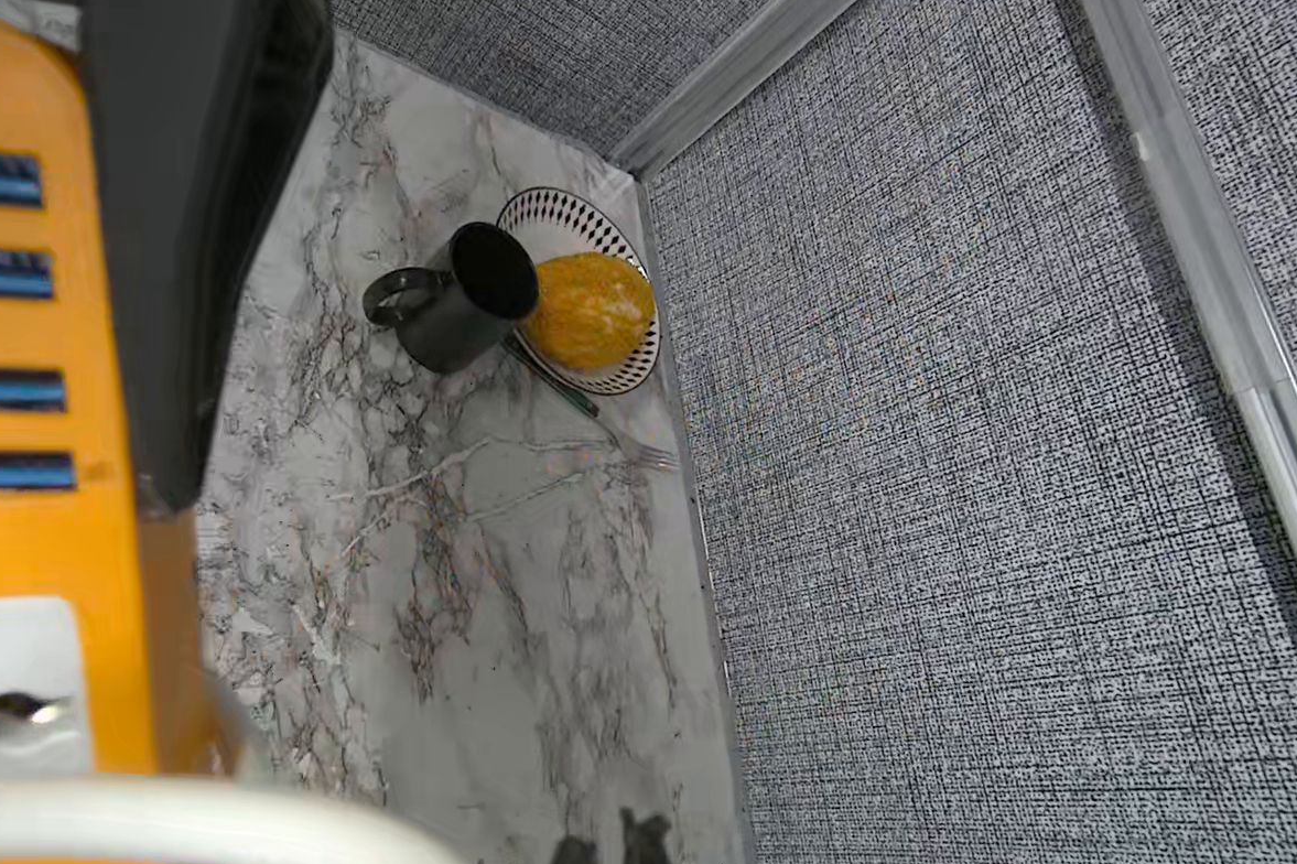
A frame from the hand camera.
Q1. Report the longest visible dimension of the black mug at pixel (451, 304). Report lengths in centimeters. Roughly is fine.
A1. 12 cm or so.

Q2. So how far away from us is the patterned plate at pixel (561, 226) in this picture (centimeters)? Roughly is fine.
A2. Depth: 75 cm.

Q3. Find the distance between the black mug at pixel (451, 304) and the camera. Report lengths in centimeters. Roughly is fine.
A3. I'd estimate 55 cm.

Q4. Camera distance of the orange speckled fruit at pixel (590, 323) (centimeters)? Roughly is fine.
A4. The camera is 67 cm from the orange speckled fruit at pixel (590, 323).

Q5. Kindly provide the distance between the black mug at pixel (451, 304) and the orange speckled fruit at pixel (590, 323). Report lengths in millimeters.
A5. The distance is about 155 mm.

